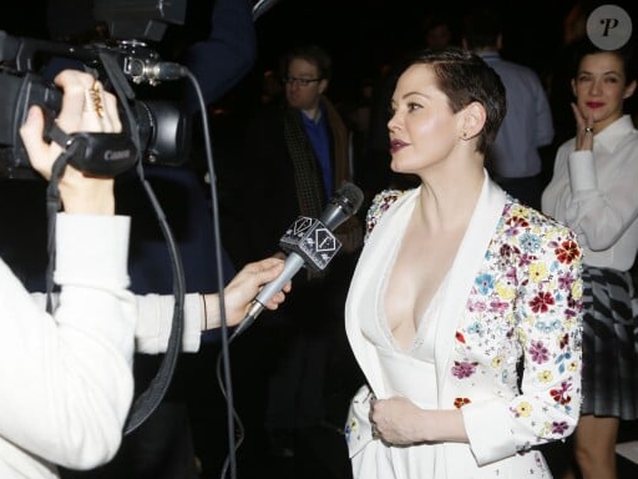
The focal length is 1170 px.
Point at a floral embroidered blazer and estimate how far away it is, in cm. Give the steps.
Location: (487, 323)
Edges: (418, 188), (535, 443)
Apparent size = sqrt((535 - 418)^2 + (443 - 188)^2) = 281 px
Real size ≈ 42.6 cm
Distance from the camera = focal length * real size / apparent size = 1170 * 42.6 / 281 = 177.4 cm
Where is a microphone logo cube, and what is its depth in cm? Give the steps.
Location: (310, 242)
Edges: (288, 228), (335, 255)
Apparent size = sqrt((335 - 288)^2 + (255 - 228)^2) = 54 px
Real size ≈ 8.2 cm
Distance from the camera = focal length * real size / apparent size = 1170 * 8.2 / 54 = 177.7 cm
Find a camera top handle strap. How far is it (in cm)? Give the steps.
Location: (177, 321)
Edges: (110, 55), (162, 399)
Apparent size = sqrt((162 - 110)^2 + (399 - 55)^2) = 348 px
Real size ≈ 43.7 cm
Distance from the camera = focal length * real size / apparent size = 1170 * 43.7 / 348 = 146.9 cm
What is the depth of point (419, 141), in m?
1.932
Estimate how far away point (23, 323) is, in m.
1.247
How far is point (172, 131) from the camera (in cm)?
147.9
